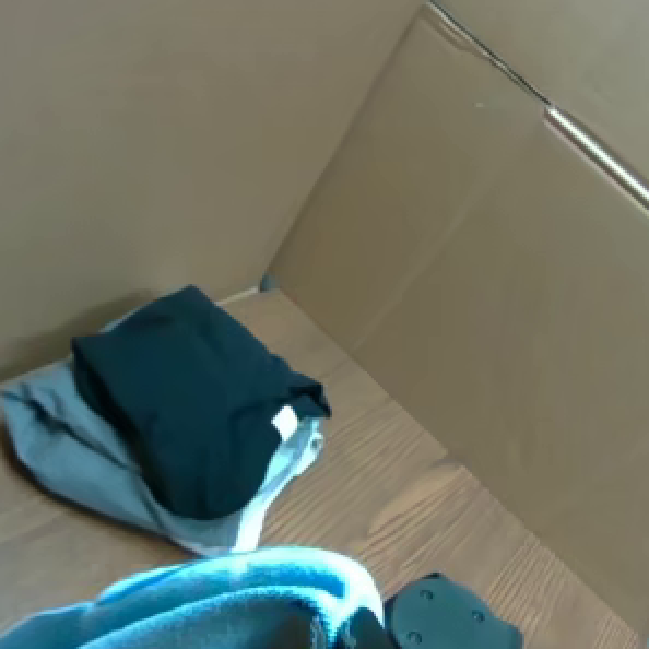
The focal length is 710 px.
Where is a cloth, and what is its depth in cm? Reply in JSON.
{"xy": [184, 381], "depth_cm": 66.8}
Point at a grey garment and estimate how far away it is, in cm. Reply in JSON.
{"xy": [66, 444], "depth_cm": 67.5}
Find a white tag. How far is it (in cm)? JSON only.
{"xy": [285, 420], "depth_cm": 69.5}
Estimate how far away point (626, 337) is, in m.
0.87
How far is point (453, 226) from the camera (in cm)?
94.4
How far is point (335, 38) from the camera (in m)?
0.78
